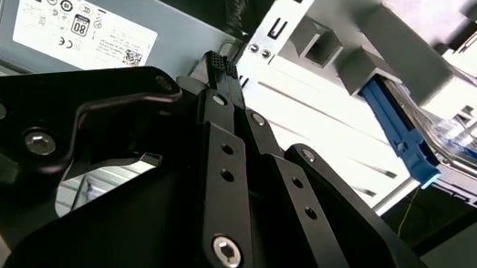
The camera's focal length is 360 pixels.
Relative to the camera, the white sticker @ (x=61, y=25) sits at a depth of 20.7 centimeters.
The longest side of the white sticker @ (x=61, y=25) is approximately 7.7 centimeters.
